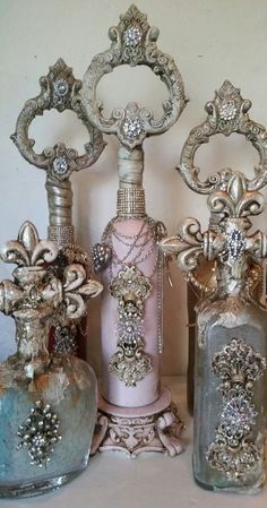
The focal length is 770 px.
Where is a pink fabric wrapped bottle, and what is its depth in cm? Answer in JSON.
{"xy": [132, 257], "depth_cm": 89.0}
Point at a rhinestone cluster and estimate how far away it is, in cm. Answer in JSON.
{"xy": [130, 326], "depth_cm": 89.4}
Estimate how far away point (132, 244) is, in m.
0.889
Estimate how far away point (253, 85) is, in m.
1.093
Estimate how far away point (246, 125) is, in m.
0.875
